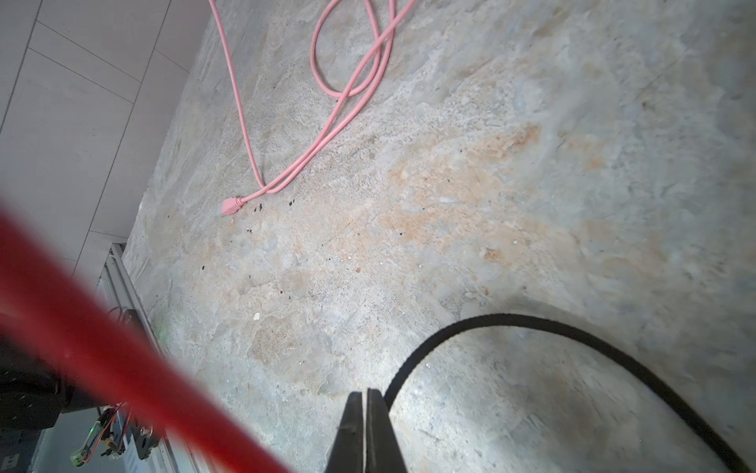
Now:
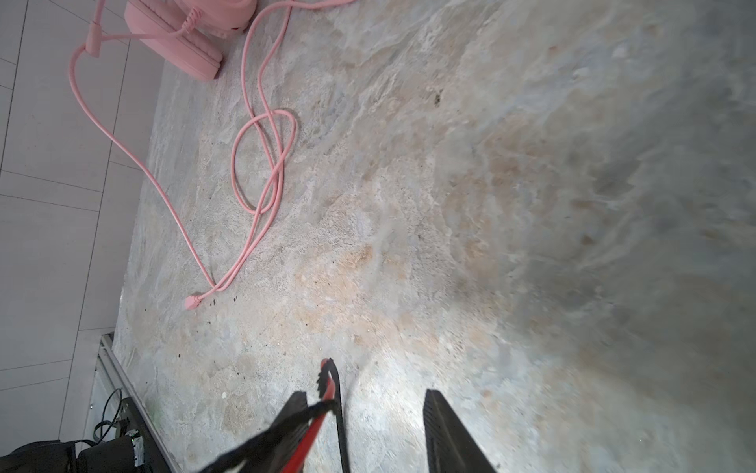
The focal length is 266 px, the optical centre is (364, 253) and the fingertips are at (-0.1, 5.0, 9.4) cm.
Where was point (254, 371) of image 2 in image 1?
[307, 291]
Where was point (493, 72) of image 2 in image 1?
out of view
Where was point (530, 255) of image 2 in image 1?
out of view
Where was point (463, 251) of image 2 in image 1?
[747, 120]
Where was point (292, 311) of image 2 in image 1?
[379, 217]
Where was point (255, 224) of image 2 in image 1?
[337, 111]
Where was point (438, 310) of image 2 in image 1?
[673, 214]
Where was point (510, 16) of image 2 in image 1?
out of view
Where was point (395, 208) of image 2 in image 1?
[598, 69]
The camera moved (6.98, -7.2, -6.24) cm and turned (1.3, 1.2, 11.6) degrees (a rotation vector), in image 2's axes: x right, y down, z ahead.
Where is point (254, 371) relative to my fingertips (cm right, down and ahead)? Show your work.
In image 1: (307, 291)
Lens distortion: small, but non-square pixels can throw off triangulation
Depth by eye ≈ 27.6 cm
Right of the camera ≈ -11.3 cm
Down from the camera ≈ 11.3 cm
Offset = (right, down, depth) − fingertips = (-11.3, 11.3, 27.6) − (-0.1, 5.0, 9.4) = (-11.2, 6.3, 18.2) cm
Between the fingers? no
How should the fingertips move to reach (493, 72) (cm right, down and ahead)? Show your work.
In image 1: out of view, so can't triangulate
Depth by eye ≈ 16.6 cm
Right of the camera ≈ 8.1 cm
Down from the camera ≈ -10.6 cm
Offset = (right, down, depth) − fingertips = (8.1, -10.6, 16.6) − (-0.1, 5.0, 9.4) = (8.2, -15.6, 7.2) cm
Between the fingers? no
